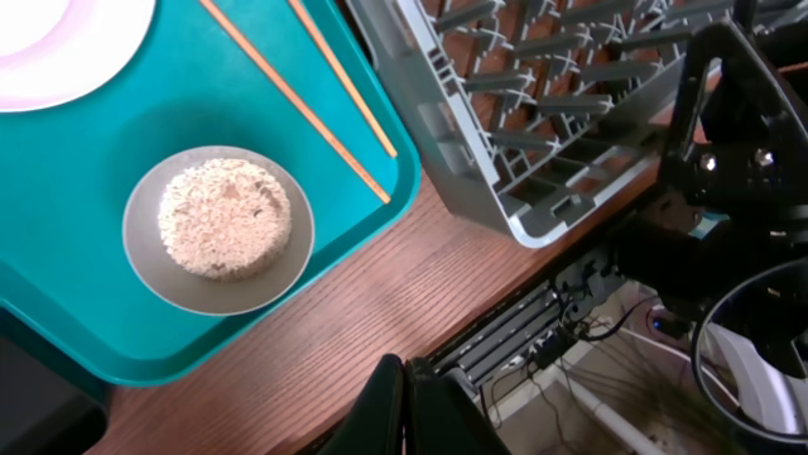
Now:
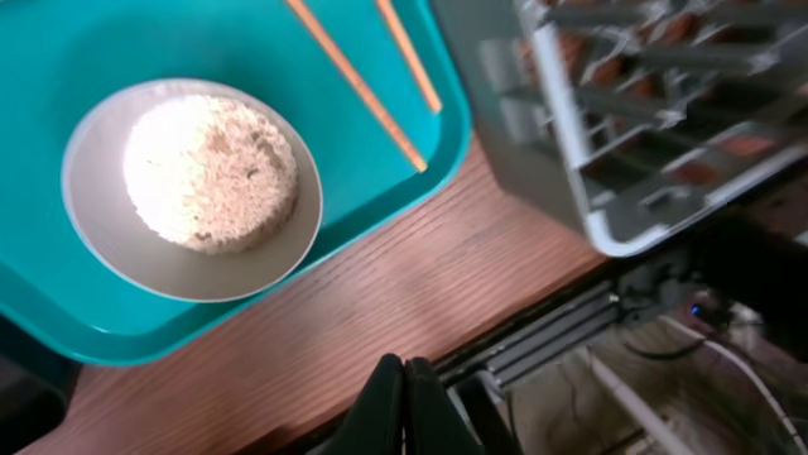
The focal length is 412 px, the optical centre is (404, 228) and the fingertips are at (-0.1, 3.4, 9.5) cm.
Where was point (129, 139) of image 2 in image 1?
[164, 196]
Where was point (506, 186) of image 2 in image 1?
[454, 210]
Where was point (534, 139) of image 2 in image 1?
[465, 169]
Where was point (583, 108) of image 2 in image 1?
[501, 146]
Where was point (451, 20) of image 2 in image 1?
[397, 92]
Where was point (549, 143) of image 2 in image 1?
[476, 170]
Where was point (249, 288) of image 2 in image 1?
[259, 302]
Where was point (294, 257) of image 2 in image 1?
[292, 275]
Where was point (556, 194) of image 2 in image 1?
[486, 207]
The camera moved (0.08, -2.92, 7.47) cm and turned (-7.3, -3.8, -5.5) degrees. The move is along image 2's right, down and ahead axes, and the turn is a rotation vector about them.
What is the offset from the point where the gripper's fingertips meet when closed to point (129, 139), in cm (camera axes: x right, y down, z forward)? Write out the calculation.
Match in image 1: (164, 196)
Lens distortion: small
Without the rotation = (164, 196) rotated by (7.3, 3.8, 5.5) degrees = (201, 123)
Parallax in x = 201 - 129 = 72 px
Pixels from centre = 201 - 404 = -203 px
Depth = (focal length * move right - pixels from centre * move ahead) / parallax = (412 * 0.08 - (-203) * 7.47) / 72 = (32.96 - (-1516.41)) / 72 = 1549.37 / 72 = 21.5 cm
Right of the camera ~ -14.6 cm
Down from the camera ~ -4.7 cm
From the fingertips = (right, down, depth) - fingertips = (-14.6, -4.7, 21.5) - (-0.1, 3.4, 9.5) = (-14.5, -8.1, 12.0) cm
Between the fingers? no
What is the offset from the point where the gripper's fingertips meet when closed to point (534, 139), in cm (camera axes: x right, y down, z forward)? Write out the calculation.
Match in image 1: (465, 169)
Lens distortion: small
Without the rotation = (465, 169) rotated by (7.3, 3.8, 5.5) degrees = (503, 121)
Parallax in x = 503 - 534 = -31 px
Pixels from centre = 503 - 404 = 99 px
Depth = (focal length * move right - pixels from centre * move ahead) / parallax = (412 * 0.08 - 99 * 7.47) / (-31) = (32.96 - 739.53) / (-31) = -706.57 / (-31) = 22.8 cm
Right of the camera = (x - centre x) * depth / focal length = (534 - 404) * 22.8 / 412 = 7.2 cm
Down from the camera = (y - centre y) * depth / focal length = (139 - 228) * 22.8 / 412 = -4.9 cm
From the fingertips = (right, down, depth) - fingertips = (7.2, -4.9, 22.8) - (-0.1, 3.4, 9.5) = (7.3, -8.3, 13.3) cm
Between the fingers? no
